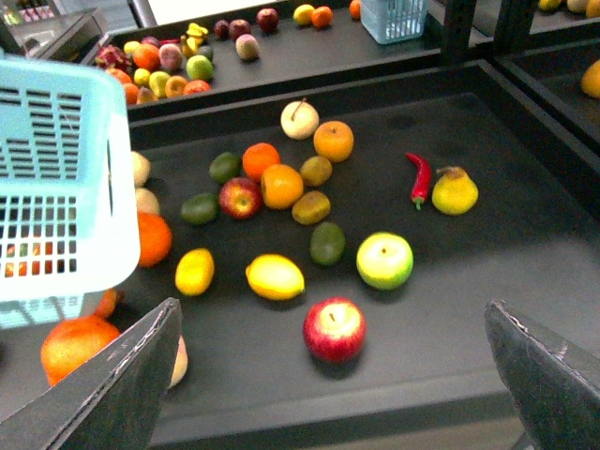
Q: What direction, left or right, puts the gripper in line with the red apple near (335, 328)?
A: right
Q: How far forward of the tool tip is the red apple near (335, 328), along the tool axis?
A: 27.1 cm in the pointing direction.
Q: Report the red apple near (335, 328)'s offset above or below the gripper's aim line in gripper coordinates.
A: It's 27.6 cm down.
